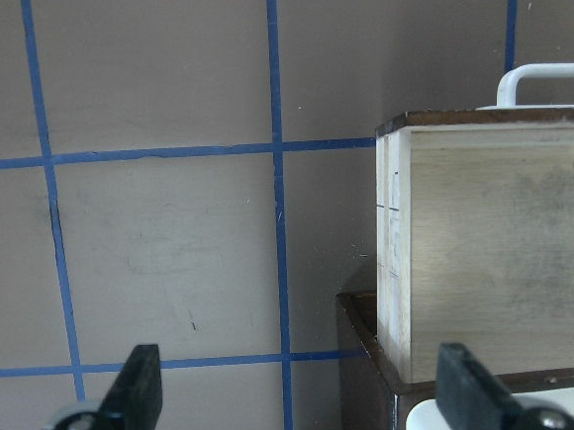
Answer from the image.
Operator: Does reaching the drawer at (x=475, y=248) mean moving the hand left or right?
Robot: That's right.
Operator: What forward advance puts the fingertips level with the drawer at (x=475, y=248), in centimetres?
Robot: About 22.5 centimetres.
